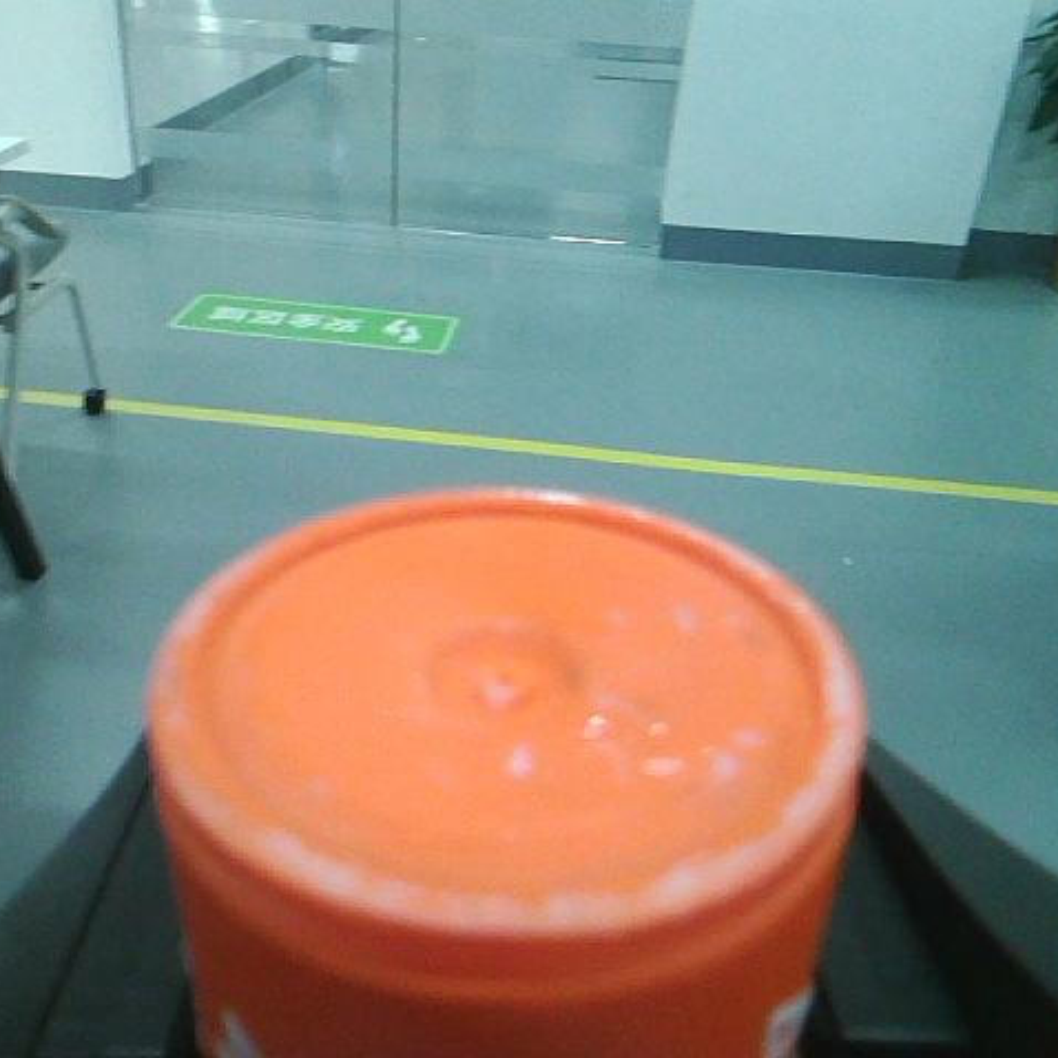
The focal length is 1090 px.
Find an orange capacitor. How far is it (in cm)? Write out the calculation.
Location: (503, 724)
Endpoints: (156, 773), (859, 773)
Apparent size = 859 − 156 = 703 px
Physical size ≈ 4.9 cm
Depth = focal length × physical size / apparent size = 1090 × 4.9 / 703 = 7.6 cm
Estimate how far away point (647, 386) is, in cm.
278.9
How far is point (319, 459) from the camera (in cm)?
237.3
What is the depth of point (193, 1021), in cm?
7.8
